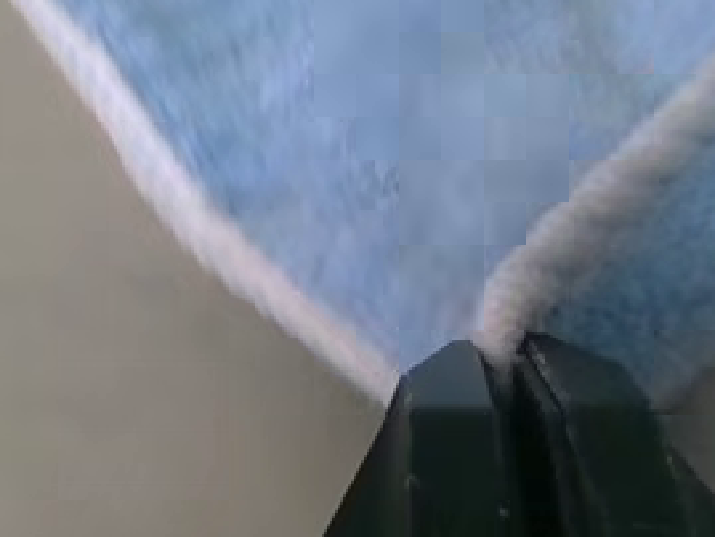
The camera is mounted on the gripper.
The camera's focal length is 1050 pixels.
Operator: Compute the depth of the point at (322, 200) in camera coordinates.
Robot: 0.120m
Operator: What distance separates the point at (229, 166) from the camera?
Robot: 0.123m
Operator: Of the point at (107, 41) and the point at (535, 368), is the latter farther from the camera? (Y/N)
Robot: N
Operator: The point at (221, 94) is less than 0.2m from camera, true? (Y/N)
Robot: Y
